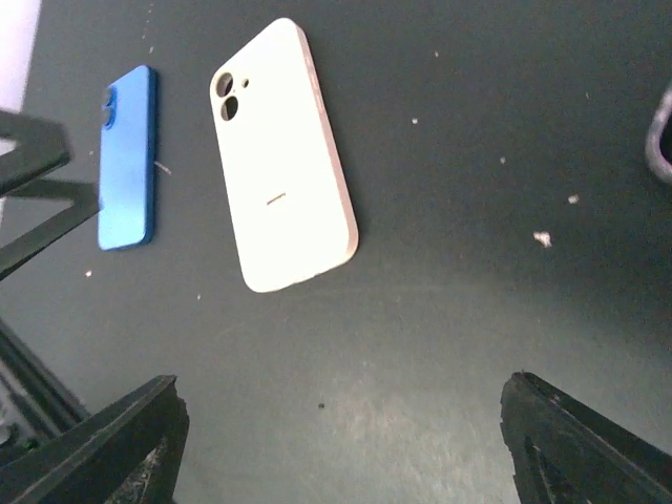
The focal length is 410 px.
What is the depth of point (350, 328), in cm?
20.7
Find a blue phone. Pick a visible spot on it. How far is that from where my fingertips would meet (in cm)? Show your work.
Where the fingertips would meet: at (343, 396), depth ≈ 9.6 cm
Blue phone: at (129, 99), depth ≈ 33.3 cm
Ahead = object depth - fingertip depth = 33.3 - 9.6 = 23.7 cm
Right of the fingertips ≈ -16.8 cm
Down from the fingertips ≈ -15.9 cm
Distance = sqrt(ahead^2 + right^2 + down^2) = sqrt(23.7^2 + (-16.8)^2 + (-15.9)^2) = 33.1 cm
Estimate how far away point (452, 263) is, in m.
0.180
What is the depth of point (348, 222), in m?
0.202
